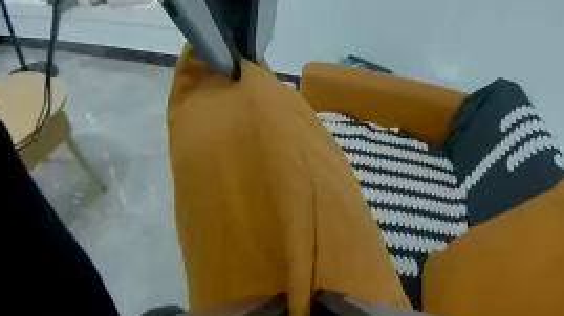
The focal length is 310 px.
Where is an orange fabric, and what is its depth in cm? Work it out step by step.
Location: (382, 99)
Opposite edges: (374, 122), (386, 74)
Apparent size = √((386 − 374)² + (122 − 74)²) = 49 px
True size ≈ 17.5 cm
Distance from the camera = focal length × true size / apparent size = 310 × 17.5 / 49 = 110.7 cm
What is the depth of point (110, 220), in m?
1.09
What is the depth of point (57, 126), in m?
0.89
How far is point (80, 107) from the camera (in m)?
1.51
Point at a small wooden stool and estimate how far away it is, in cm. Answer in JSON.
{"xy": [24, 103], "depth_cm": 81.1}
